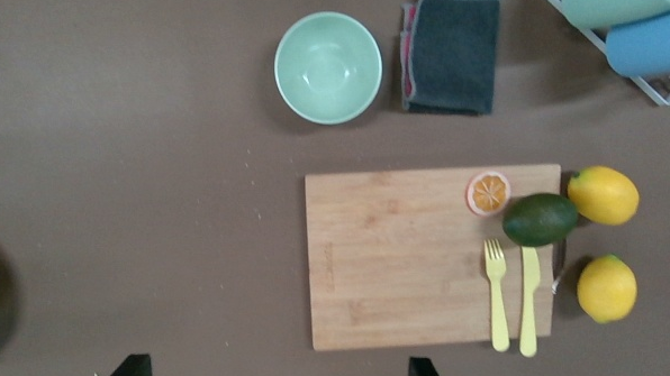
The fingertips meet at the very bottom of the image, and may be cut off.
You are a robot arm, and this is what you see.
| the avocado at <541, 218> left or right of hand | right |
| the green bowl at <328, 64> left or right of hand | right |
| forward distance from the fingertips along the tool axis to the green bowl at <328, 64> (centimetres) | 38.1 |
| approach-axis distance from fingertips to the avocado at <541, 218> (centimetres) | 34.3 |
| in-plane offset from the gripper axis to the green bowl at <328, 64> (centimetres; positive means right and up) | (3.3, 19.1) |
